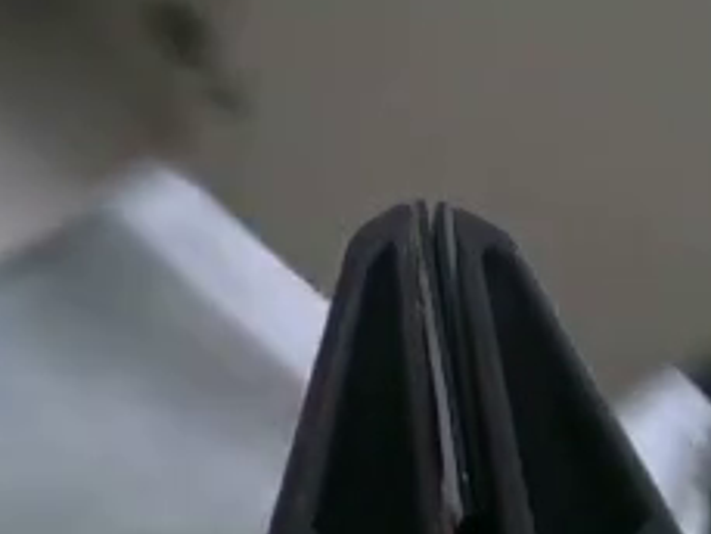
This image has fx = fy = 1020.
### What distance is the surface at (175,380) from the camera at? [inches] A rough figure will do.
Approximately 35 in.

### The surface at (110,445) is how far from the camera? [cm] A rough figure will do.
Depth: 82 cm.

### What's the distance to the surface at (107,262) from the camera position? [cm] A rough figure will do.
Looks like 91 cm.

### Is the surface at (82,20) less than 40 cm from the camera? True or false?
false

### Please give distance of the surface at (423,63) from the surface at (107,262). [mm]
Approximately 394 mm.

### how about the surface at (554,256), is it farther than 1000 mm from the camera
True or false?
false

